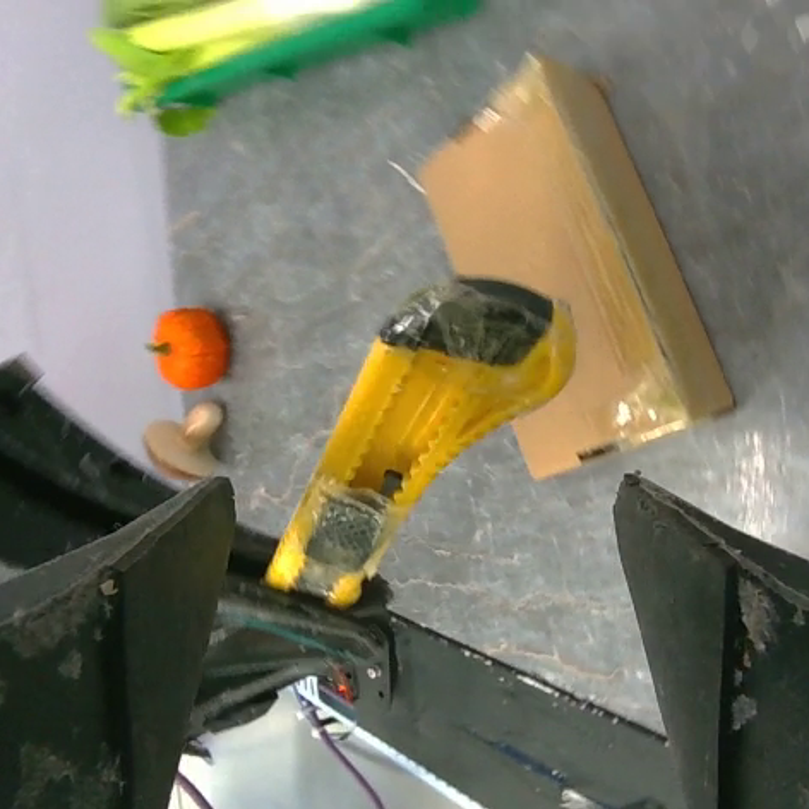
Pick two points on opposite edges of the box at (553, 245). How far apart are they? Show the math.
Physical span ≈ 18.2 cm
Opposite edges: (492, 96), (635, 445)
Span in the image = sqrt((635 - 492)^2 + (445 - 96)^2) = 377 px
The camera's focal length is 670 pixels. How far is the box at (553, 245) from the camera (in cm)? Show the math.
Depth = focal length * physical span / span in the image = 670 * 18.2 / 377 = 32.3 cm
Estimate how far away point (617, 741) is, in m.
0.39
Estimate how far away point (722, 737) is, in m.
0.10
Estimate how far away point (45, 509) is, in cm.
16.5
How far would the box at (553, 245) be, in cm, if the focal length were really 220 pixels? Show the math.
Depth = focal length * physical span / span in the image = 220 * 18.2 / 377 = 10.6 cm
